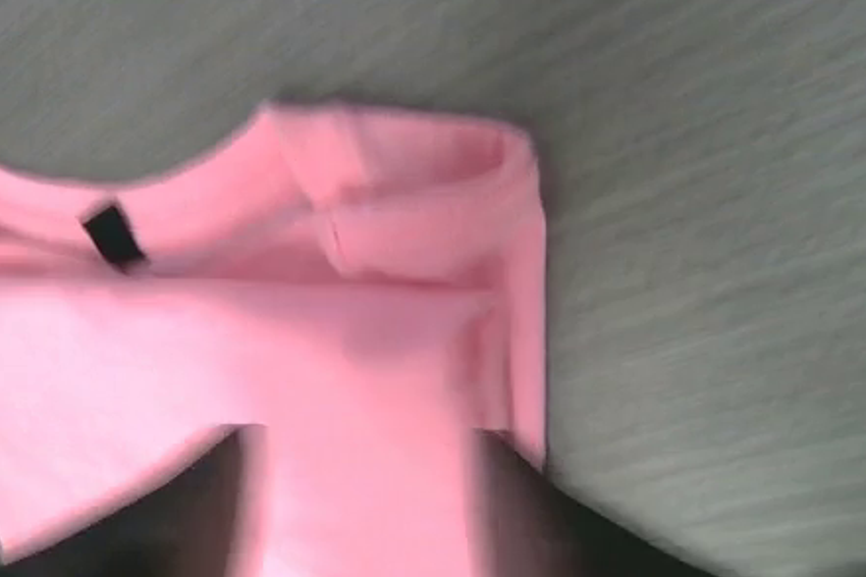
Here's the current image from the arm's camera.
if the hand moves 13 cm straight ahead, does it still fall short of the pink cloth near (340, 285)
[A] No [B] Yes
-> A
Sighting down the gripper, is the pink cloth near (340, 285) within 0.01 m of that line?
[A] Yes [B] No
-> B
